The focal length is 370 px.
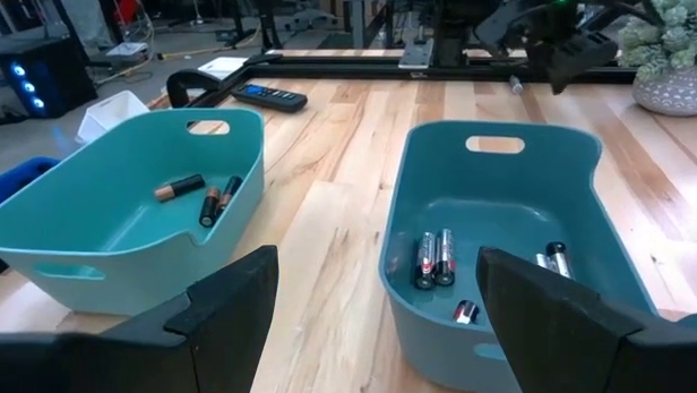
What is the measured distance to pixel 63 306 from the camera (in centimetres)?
27.7

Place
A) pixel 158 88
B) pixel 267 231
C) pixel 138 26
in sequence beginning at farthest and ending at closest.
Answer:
pixel 138 26, pixel 158 88, pixel 267 231

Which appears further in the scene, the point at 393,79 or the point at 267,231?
the point at 393,79

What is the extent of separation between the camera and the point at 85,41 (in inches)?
145.20

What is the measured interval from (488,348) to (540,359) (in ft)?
0.345

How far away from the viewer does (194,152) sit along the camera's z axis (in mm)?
392

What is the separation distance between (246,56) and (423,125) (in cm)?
372.0

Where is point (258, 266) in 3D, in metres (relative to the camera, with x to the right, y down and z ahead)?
(-0.022, 0.017, 0.088)

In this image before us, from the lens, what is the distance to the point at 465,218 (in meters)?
0.327

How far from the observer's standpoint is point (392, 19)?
2692 millimetres

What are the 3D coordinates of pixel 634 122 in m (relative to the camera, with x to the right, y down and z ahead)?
(0.361, -0.093, 0.462)

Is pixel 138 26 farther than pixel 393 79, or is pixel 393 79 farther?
pixel 138 26

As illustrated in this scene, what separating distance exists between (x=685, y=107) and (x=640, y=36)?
0.102m

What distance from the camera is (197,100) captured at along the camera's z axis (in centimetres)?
58.1

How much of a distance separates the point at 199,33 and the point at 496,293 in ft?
16.953

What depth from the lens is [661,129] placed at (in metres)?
0.444

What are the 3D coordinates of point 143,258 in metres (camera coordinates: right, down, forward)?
(-0.119, 0.036, 0.210)

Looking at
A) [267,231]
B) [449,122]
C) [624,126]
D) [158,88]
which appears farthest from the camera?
[158,88]

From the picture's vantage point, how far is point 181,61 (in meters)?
3.804

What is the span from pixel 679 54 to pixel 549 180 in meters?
0.271

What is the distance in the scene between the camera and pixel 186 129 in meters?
0.381

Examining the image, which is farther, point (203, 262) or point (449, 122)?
point (449, 122)

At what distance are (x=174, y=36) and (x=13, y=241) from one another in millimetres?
5025
